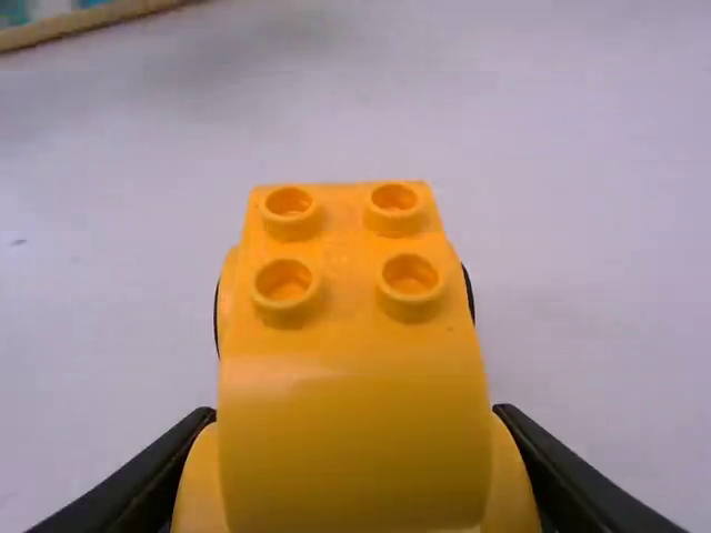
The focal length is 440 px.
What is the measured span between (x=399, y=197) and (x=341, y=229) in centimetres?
1.3

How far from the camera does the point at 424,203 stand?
75 mm

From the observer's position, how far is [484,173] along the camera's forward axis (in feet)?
0.665

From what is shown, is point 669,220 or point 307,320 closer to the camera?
point 307,320

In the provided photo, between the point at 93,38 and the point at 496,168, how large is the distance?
0.336 meters

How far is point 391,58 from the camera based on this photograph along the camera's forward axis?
10.76 inches

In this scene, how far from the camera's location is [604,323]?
15.1 centimetres

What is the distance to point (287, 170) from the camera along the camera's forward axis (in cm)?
21.9

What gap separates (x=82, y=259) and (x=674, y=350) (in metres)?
0.240

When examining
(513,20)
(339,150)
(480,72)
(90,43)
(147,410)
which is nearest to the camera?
(147,410)

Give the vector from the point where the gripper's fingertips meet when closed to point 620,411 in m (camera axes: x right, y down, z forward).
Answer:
(0.081, 0.008, 0.039)

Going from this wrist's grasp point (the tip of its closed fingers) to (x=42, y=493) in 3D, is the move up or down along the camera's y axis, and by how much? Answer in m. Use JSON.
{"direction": "down", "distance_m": 0.036}

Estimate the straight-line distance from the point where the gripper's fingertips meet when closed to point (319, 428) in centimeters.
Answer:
4.4

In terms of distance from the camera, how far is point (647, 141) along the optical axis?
204mm

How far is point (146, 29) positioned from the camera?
0.342 metres

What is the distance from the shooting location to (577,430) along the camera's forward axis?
132mm

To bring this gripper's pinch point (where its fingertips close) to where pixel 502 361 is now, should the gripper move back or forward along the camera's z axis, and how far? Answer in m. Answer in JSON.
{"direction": "forward", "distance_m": 0.053}

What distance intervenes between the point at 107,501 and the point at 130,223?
0.582ft

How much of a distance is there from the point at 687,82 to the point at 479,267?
0.169 meters

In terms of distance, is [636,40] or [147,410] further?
[636,40]

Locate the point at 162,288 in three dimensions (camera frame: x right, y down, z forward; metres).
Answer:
(-0.082, 0.007, 0.183)

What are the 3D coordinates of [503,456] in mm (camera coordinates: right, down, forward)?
(25, 32, 75)

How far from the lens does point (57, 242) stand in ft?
0.677

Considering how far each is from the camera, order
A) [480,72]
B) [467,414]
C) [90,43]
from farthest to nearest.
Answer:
[90,43]
[480,72]
[467,414]

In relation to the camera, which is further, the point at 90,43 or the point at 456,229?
the point at 90,43

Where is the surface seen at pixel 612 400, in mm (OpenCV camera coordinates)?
(80, 40, 136)

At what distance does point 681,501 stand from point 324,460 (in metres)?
0.119
